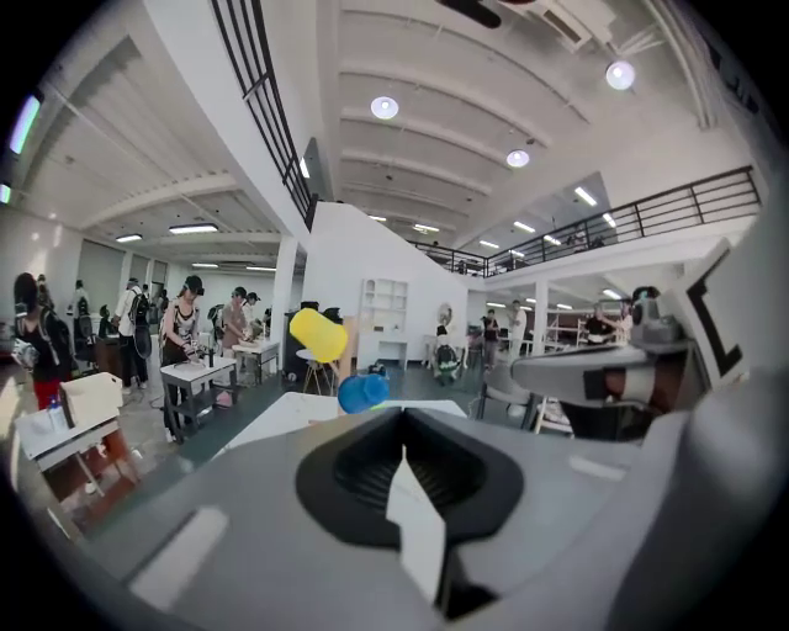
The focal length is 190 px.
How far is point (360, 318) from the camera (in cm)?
388.4
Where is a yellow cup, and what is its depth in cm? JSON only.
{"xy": [313, 329], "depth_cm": 26.3}
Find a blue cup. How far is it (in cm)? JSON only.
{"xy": [360, 393], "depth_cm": 28.3}
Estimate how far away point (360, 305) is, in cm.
391.3
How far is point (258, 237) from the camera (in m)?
3.052
